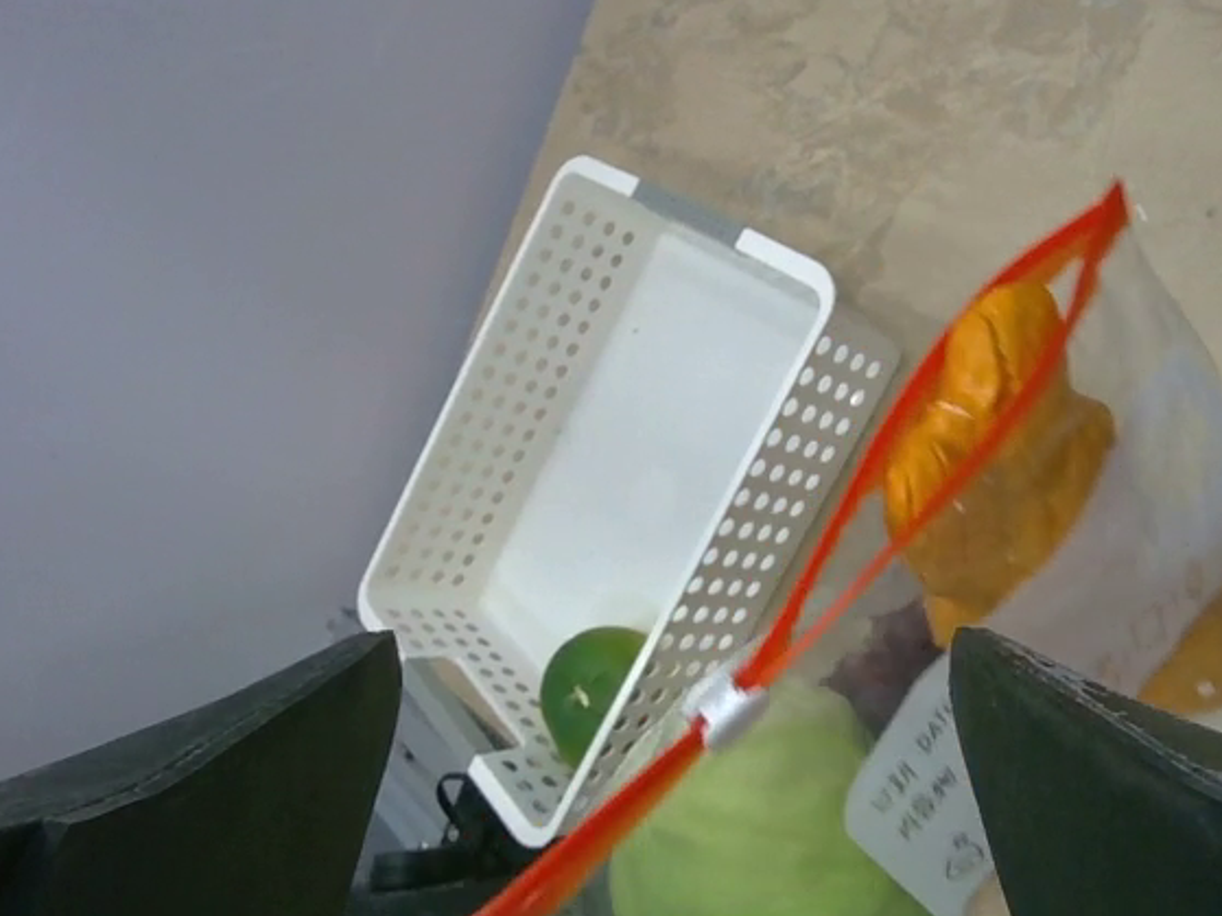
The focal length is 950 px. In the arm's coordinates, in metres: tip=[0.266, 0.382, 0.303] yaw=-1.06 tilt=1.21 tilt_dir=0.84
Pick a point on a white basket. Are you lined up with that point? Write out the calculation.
White basket: at (674, 379)
Going straight down, the gripper lands at: (1172, 714)
Error right in the image ≈ -0.231 m
Error up in the image ≈ 0.195 m
Image right, in the arm's axes = (cos(yaw), sin(yaw)) = (cos(-1.06), sin(-1.06)) = (0.489, -0.872)
Image up, in the arm's axes = (-sin(yaw), cos(yaw)) = (0.872, 0.489)
Move = error right × image right + error up × image up = -0.231 × (0.489, -0.872) + 0.195 × (0.872, 0.489) = (0.057, 0.297) m
Target = tip + move = (0.266, 0.382) + (0.057, 0.297) = (0.323, 0.679) m
Distance to move = √(0.057² + 0.297²) = 0.302 m
Lined up (within 0.02 m)? 0.302 ≥ 0.02, so no
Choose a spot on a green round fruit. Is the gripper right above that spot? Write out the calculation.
Green round fruit: at (591, 663)
Going straight down, the gripper lands at: (1172, 714)
Error right in the image ≈ -0.247 m
Error up in the image ≈ 0.033 m
Image right, in the arm's axes = (cos(yaw), sin(yaw)) = (cos(-1.06), sin(-1.06)) = (0.489, -0.872)
Image up, in the arm's axes = (-sin(yaw), cos(yaw)) = (0.872, 0.489)
Move = error right × image right + error up × image up = -0.247 × (0.489, -0.872) + 0.033 × (0.872, 0.489) = (-0.092, 0.232) m
Target = tip + move = (0.266, 0.382) + (-0.092, 0.232) = (0.174, 0.614) m
Distance to move = √((-0.092)² + 0.232²) = 0.250 m
Lined up (within 0.02 m)? 0.250 ≥ 0.02, so no
